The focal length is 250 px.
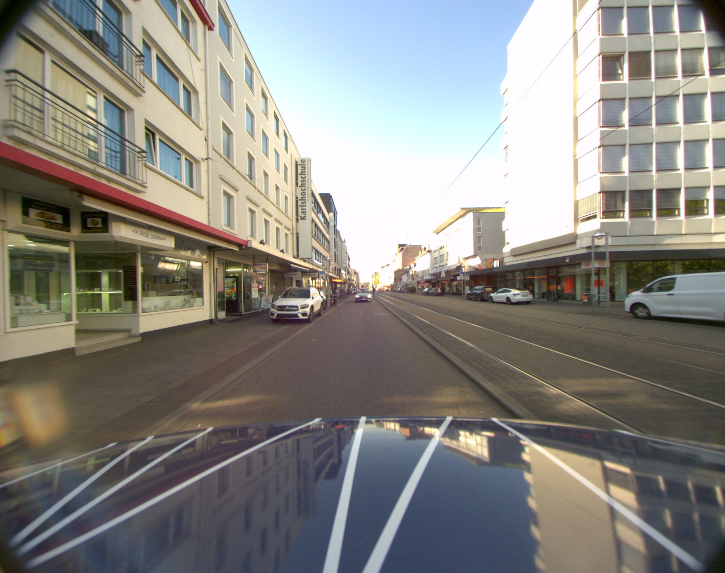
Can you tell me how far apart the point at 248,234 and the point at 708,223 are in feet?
99.3

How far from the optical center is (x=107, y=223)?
5.65 m

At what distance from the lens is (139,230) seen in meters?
6.09

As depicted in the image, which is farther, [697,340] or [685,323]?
[685,323]

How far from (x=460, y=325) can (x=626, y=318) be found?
9173 millimetres

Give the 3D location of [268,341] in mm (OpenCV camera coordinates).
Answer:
(-3106, 1693, 8246)

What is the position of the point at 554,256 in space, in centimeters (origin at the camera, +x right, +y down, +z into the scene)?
(1681, -285, 2245)

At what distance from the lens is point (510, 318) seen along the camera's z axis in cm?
1194

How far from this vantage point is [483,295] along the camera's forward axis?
87.7ft

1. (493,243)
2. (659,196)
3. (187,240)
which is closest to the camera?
(187,240)

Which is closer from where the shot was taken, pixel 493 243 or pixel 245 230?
pixel 245 230

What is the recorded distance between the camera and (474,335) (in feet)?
26.6

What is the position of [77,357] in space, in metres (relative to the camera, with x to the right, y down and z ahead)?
(-6.57, 1.55, 5.83)

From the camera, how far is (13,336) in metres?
4.79

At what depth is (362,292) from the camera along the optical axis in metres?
31.5

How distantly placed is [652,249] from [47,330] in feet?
98.3

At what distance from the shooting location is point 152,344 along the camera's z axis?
771 cm

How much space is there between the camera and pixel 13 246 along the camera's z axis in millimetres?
5314

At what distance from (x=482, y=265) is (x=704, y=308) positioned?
30.6 m

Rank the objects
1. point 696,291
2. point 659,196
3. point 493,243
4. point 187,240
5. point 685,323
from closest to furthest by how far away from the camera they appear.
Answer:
point 187,240, point 696,291, point 685,323, point 659,196, point 493,243

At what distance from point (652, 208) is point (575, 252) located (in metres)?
4.95

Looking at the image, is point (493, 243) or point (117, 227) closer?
point (117, 227)

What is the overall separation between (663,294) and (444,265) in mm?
42237
